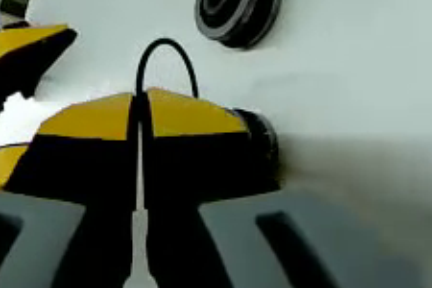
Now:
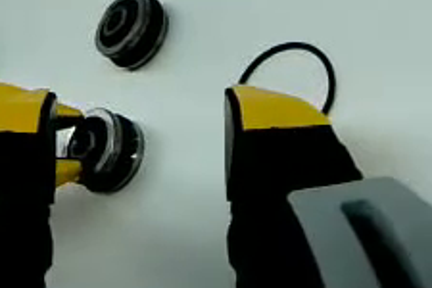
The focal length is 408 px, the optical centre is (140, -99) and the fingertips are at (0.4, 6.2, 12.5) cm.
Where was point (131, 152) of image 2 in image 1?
[267, 149]
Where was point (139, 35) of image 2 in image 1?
[251, 6]
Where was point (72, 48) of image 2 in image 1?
[177, 36]
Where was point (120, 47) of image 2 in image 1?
[230, 25]
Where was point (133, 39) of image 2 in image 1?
[245, 12]
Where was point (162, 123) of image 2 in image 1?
[296, 109]
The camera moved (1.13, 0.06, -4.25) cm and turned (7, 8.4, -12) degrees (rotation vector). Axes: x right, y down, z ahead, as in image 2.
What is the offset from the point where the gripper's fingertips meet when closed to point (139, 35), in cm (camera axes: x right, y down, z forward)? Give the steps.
Match in image 1: (251, 6)
Lens distortion: small
With the camera's turn undone = (251, 6) rotated by (-7, -8.4, 12) degrees = (163, 73)
Disparity in y = 73 - 35 = 38 px
Pixels from centre = 73 - (-99) = 172 px
Depth = (focal length * move down - pixels from centre * move ahead) / disparity = (408 * 0.06 - 172 * (-4.25)) / 38 = (24.48 - (-731)) / 38 = 755.48 / 38 = 19.9 cm
Right of the camera ≈ -0.1 cm
Down from the camera ≈ 6.8 cm
From the fingertips = (right, down, depth) - fingertips = (-0.1, 6.8, 19.9) - (0.4, 6.2, 12.5) = (-0.5, 0.6, 7.4) cm
Is that point where the fingertips would close? no
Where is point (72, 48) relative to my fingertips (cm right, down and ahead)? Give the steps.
Match in image 1: (177, 36)
Lens distortion: too large to triangulate
Depth ≈ 27.8 cm
Right of the camera ≈ -4.9 cm
Down from the camera ≈ 10.6 cm
From the fingertips = (right, down, depth) - fingertips = (-4.9, 10.6, 27.8) - (0.4, 6.2, 12.5) = (-5.3, 4.4, 15.3) cm
Is that point where the fingertips would close? no
